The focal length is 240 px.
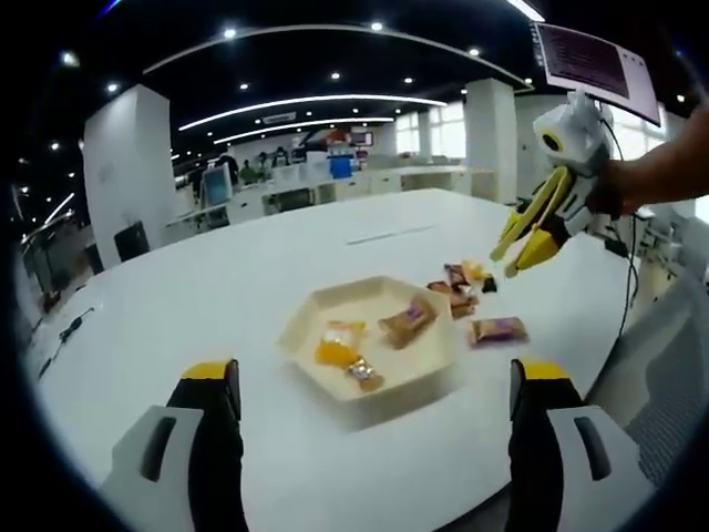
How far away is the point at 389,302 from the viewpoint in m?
0.35

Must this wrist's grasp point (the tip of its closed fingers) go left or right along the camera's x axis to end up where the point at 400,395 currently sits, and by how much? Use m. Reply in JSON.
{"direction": "right", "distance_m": 0.033}

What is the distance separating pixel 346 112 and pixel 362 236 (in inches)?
244.39

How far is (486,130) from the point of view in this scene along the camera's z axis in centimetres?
344.2

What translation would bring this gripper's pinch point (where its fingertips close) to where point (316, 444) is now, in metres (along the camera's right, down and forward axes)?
(-0.047, 0.115, 0.038)

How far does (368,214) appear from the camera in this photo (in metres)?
0.88

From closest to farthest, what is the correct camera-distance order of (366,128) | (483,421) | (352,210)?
1. (483,421)
2. (352,210)
3. (366,128)

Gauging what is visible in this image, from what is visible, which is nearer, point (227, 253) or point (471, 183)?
point (227, 253)

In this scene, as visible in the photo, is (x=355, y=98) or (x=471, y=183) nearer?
(x=471, y=183)

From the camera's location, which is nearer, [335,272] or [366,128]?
[335,272]

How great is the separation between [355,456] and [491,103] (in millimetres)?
4821

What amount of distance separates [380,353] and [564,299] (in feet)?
1.10

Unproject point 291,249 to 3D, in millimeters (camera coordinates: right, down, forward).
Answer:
(-213, -37, 608)

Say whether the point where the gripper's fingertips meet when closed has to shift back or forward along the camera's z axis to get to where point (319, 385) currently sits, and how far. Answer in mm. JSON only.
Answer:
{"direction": "forward", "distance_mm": 93}

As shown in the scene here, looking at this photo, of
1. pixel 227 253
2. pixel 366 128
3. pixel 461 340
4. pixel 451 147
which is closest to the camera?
pixel 461 340

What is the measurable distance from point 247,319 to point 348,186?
2.35m

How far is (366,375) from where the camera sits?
8.79 inches

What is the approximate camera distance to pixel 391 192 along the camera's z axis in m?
2.72

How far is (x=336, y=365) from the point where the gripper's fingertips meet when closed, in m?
0.14

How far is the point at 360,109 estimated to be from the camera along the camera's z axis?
5.36 meters

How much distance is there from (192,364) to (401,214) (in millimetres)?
776

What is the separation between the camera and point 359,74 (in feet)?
11.67

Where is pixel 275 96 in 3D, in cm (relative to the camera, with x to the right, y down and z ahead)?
(-202.8, -354.3, 374.0)

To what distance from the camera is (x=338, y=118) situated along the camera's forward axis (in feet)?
17.73

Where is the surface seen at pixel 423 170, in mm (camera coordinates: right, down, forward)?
(760, -1340, 3111)

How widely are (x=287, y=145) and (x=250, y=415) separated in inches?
260.05

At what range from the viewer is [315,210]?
1.03 m
